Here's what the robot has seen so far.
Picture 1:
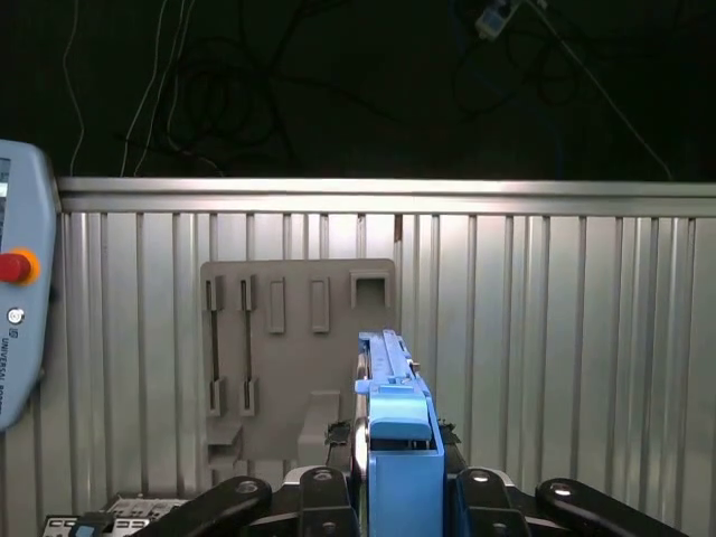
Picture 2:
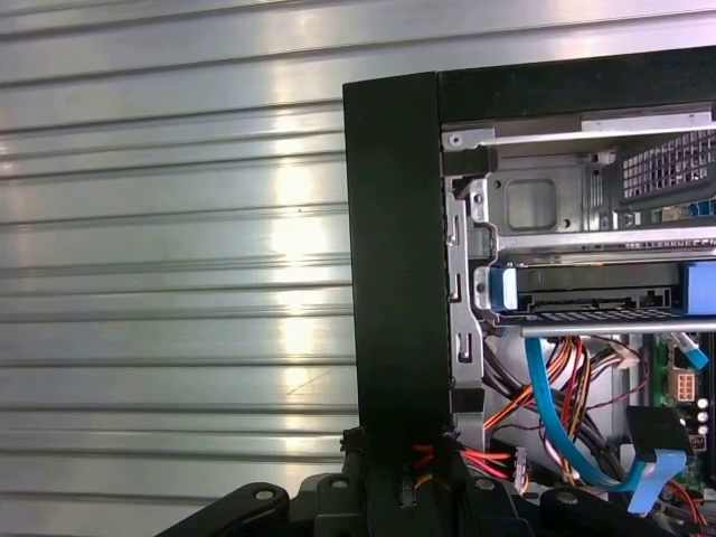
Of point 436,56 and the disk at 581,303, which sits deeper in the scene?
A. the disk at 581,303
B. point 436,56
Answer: B.
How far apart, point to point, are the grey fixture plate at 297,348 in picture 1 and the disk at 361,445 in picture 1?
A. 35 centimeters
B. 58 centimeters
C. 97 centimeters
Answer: A.
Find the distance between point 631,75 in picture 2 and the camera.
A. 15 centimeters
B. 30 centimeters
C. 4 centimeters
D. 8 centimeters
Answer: A.
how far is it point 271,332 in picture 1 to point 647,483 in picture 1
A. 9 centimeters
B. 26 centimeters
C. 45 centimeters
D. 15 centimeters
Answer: C.
